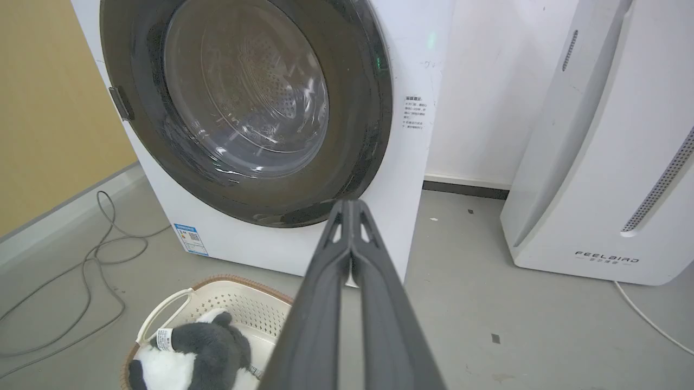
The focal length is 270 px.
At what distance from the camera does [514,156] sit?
0.874m

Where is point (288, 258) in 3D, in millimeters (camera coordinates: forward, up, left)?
(648, -163, 139)

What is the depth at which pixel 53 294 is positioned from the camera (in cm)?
67.7

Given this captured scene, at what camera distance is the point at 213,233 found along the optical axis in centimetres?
66.9

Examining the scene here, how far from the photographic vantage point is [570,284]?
0.673m

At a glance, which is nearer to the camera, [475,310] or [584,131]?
[584,131]

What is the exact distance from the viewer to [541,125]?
0.632m

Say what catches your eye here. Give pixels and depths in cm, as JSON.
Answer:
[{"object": "door", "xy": [357, 109], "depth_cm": 36.5}]

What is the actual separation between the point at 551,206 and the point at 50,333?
1198 mm

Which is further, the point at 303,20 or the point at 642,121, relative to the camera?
the point at 642,121

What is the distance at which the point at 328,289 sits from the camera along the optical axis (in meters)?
0.071

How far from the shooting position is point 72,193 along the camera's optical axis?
0.923 metres

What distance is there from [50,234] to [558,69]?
155.9 cm

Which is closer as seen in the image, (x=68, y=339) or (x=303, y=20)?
(x=303, y=20)

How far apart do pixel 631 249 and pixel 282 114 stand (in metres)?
0.825

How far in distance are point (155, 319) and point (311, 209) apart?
0.328m

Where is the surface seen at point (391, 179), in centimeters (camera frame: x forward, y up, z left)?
(45.2, 2.2, -7.8)

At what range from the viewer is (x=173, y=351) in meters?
0.375
